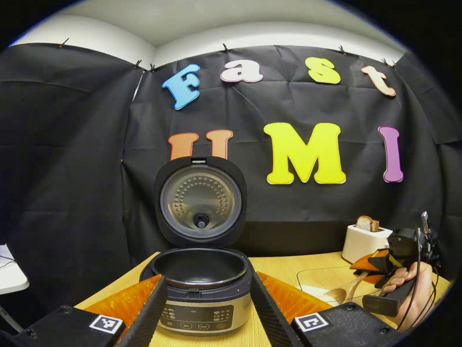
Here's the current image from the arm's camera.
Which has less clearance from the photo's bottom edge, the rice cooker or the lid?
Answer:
The rice cooker.
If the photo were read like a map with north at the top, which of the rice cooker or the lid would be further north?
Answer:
The lid.
